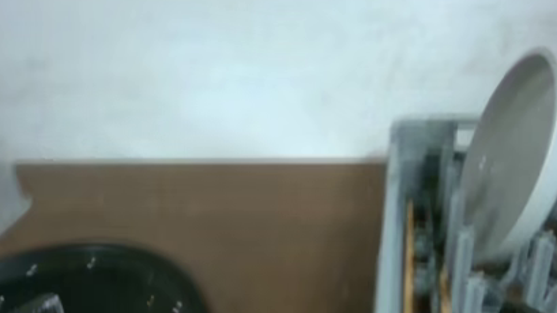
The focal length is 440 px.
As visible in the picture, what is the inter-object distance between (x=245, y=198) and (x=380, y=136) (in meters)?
0.209

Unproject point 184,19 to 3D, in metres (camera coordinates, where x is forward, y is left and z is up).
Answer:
(0.609, 0.130, 0.189)

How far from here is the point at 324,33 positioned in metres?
0.580

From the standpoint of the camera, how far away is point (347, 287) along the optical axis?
1.363 feet

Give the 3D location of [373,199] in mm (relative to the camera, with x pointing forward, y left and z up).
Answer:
(552, -119, -53)

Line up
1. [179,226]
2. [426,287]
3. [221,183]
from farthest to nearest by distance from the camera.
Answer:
[221,183], [179,226], [426,287]

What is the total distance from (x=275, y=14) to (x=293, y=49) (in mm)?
52

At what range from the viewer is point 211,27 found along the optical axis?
60.7cm

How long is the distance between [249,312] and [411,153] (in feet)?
0.853

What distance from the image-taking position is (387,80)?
59.1 centimetres

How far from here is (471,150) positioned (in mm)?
441

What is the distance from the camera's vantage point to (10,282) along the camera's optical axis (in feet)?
1.516

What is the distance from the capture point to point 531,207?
29.3 centimetres

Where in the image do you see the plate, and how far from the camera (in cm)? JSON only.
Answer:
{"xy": [523, 147], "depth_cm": 36.1}

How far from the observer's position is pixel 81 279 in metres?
0.457

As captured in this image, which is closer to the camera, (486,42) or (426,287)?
(426,287)

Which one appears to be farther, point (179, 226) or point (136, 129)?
point (136, 129)

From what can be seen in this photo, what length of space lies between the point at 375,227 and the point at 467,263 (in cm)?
17.8
